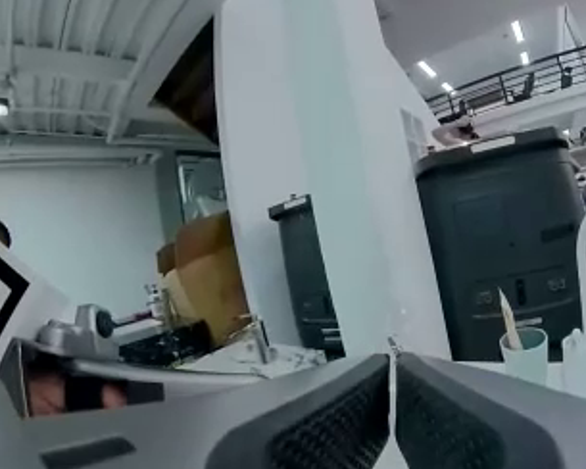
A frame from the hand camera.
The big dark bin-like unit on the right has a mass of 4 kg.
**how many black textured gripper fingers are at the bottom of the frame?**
There are two black textured gripper fingers.

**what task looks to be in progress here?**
It's not clear, but a gripper is being held or moved around in an indoor workspace with nothing evident in its jaws.

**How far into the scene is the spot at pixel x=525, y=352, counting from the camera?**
About 13.2 inches from the camera.

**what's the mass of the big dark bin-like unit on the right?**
Its mass is 4 kg.

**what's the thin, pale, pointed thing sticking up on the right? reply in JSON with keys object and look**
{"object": "unidentified thin stick-like item", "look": "pale tan, pointed at the top, standing in a light-coloured container"}

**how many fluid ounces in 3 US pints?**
48 US fluid ounces

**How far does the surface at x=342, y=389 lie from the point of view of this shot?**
Estimated at 3.4 inches.

